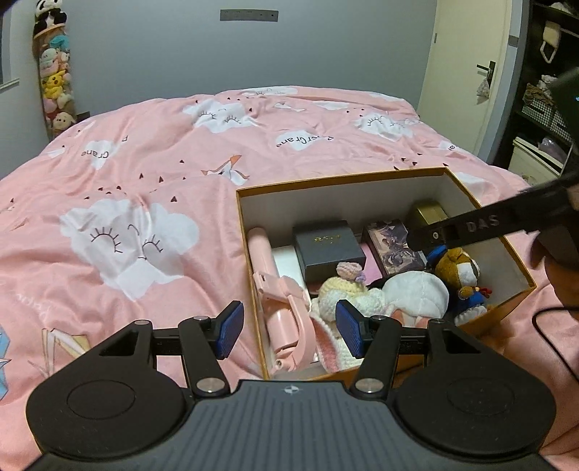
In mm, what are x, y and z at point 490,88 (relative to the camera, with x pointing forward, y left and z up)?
(1411, -1549, 1200)

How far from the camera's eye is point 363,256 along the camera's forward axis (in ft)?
1.007

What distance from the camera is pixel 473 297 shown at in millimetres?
267

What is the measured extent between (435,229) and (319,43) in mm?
2209

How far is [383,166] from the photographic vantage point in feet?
1.575

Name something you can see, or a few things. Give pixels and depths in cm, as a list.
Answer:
- dark box (327, 246): 32.0 cm
- white plush (415, 290): 26.7 cm
- picture card box (392, 242): 34.4 cm
- knitted doll (344, 286): 27.1 cm
- gold box (428, 214): 35.4 cm
- pink folding handle (282, 308): 26.4 cm

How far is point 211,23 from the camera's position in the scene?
140.5cm

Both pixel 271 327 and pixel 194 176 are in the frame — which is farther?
pixel 194 176

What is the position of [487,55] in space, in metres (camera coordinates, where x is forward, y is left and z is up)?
(1.300, -1.547, 1.470)

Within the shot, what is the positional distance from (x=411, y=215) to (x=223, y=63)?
1.930 meters

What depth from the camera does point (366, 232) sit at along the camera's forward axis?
14.48 inches

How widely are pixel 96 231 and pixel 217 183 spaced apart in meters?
0.218

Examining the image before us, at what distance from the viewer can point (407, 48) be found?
1.838 metres

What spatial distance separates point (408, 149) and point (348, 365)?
2.268ft

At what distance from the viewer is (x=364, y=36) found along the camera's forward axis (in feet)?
5.660

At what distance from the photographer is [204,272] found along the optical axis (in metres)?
0.327

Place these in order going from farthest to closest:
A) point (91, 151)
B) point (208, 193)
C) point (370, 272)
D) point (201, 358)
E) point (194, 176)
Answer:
point (91, 151) > point (194, 176) > point (208, 193) > point (370, 272) > point (201, 358)

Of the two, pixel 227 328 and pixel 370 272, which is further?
pixel 370 272
